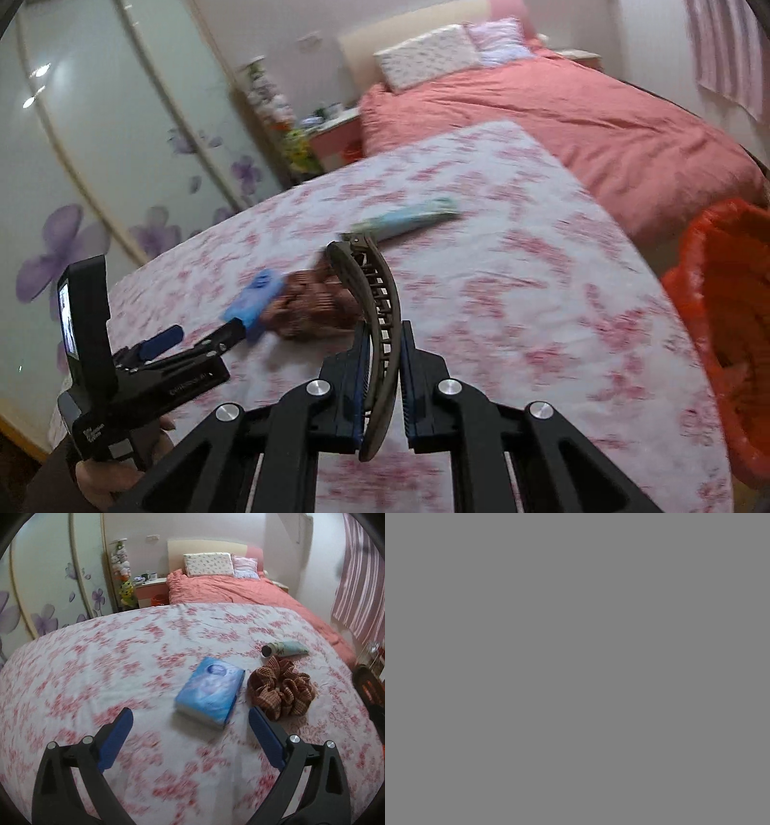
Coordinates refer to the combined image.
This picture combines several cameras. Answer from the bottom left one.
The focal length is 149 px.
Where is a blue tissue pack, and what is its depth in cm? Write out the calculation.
Pixel: (209, 693)
Endpoints: (188, 681), (236, 701)
Size in the image = √((236 − 188)² + (701 − 681)²) = 52 px
Real size ≈ 5.0 cm
Distance = focal length × real size ÷ size in the image = 149 × 5.0 ÷ 52 = 14.3 cm
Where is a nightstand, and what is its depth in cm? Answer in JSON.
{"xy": [151, 590], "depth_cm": 161.8}
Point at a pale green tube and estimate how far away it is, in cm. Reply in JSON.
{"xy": [284, 649], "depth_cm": 19.0}
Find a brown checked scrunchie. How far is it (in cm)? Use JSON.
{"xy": [281, 691], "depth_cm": 13.1}
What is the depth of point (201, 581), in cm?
137.8
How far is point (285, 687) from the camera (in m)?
0.130
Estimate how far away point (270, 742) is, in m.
0.073
